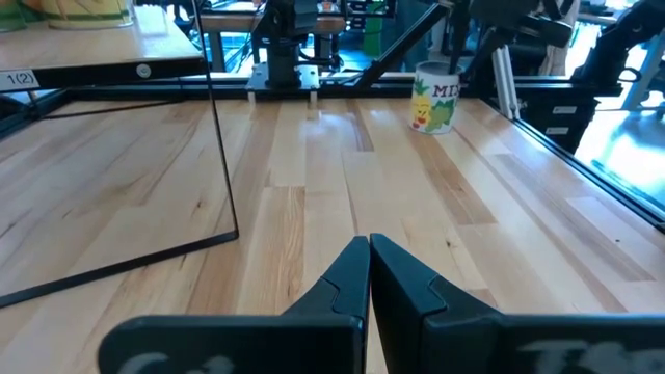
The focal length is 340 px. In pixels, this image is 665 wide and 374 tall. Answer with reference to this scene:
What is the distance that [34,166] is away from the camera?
379mm

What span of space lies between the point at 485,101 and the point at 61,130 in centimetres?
67.0

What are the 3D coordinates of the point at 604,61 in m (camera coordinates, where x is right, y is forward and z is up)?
(0.487, 0.604, 0.234)

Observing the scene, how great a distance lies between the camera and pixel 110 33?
0.861ft

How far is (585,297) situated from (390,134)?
29.9cm

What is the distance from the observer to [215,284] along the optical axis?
24.1 cm

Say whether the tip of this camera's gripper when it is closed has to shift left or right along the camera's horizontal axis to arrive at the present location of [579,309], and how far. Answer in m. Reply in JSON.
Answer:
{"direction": "right", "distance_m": 0.156}

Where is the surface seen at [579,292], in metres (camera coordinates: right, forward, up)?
(0.175, 0.239, -0.073)

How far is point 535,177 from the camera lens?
1.237ft

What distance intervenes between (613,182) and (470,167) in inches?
5.96

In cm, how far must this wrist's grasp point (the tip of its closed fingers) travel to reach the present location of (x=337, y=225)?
19.0

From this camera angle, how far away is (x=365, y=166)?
0.39 metres

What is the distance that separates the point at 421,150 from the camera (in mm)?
431

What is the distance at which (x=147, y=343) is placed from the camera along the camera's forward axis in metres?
0.04

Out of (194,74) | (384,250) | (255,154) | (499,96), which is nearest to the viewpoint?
(384,250)

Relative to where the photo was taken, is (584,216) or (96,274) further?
(584,216)

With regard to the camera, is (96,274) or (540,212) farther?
(540,212)

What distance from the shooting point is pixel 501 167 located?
0.40m

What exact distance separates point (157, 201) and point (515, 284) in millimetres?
322

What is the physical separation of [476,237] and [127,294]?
0.899ft

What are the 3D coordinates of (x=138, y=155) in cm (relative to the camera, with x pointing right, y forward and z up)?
(-24.0, 40.7, 4.3)

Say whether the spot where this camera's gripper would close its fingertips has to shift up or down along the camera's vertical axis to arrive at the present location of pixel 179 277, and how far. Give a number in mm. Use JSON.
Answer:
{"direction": "down", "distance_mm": 45}

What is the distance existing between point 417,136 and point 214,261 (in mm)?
319

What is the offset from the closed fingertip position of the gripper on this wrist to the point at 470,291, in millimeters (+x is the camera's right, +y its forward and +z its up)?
(86, 130, -53)

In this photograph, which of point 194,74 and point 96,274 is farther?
point 96,274

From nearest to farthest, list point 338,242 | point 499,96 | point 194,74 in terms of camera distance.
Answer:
point 194,74 < point 338,242 < point 499,96

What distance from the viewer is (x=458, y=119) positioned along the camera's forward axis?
0.52 meters
